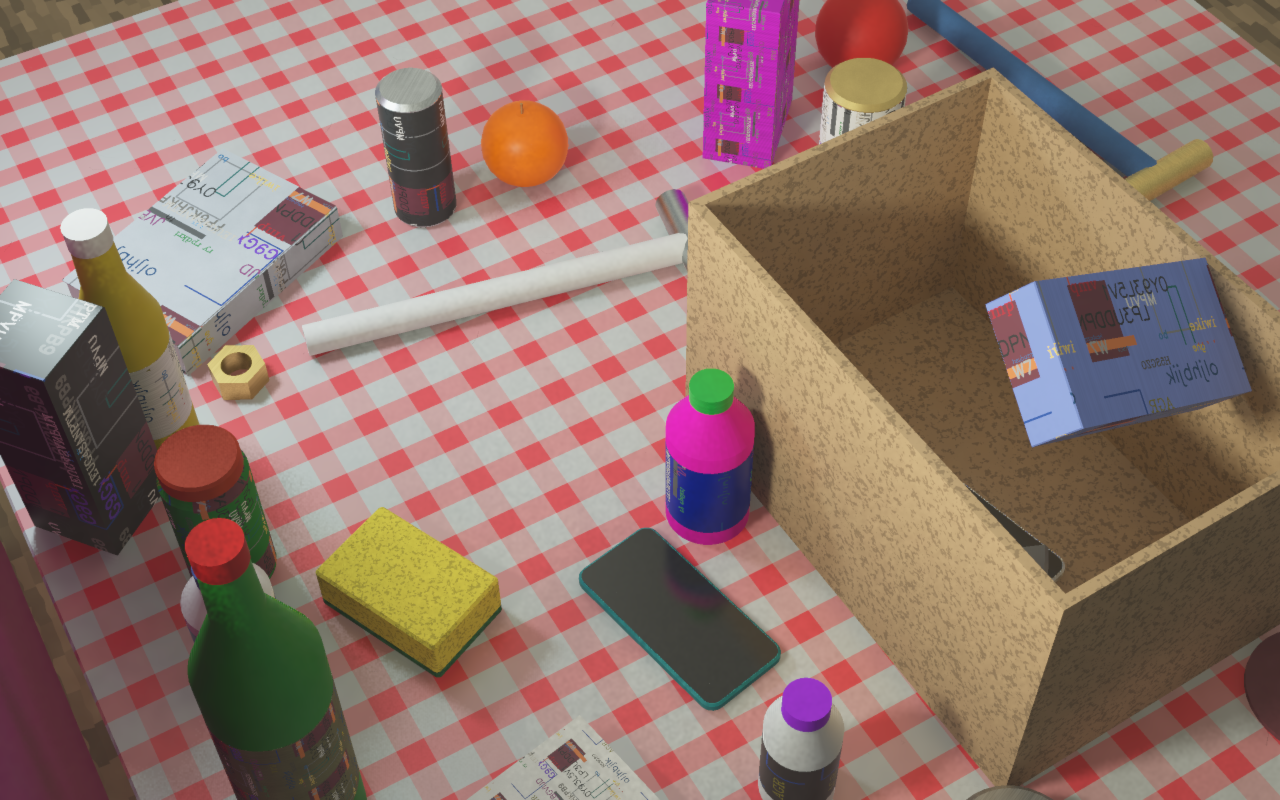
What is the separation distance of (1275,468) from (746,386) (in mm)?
355

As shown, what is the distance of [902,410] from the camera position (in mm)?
1313

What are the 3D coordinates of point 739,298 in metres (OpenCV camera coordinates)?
(0.066, -0.067, 1.143)

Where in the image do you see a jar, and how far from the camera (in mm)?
(212, 488), 1115 mm

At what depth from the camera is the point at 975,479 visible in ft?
4.168

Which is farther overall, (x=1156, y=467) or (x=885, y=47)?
(x=885, y=47)

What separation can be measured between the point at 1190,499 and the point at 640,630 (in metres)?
0.407

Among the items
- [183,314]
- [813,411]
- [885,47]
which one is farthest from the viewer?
[885,47]

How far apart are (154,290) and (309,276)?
0.126 m

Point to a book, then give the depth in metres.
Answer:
[222,250], 1.385 metres

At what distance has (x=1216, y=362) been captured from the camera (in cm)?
108.4

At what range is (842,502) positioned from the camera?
1.136 meters

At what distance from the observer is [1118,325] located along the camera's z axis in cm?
104.1

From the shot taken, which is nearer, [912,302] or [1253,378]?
[1253,378]

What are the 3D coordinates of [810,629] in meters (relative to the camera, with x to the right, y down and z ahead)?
(0.118, 0.159, 1.193)

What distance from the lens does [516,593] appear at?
3.983 feet

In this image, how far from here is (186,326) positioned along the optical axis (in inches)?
52.47

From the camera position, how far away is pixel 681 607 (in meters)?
1.195

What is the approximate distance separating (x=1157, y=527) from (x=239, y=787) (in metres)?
0.664
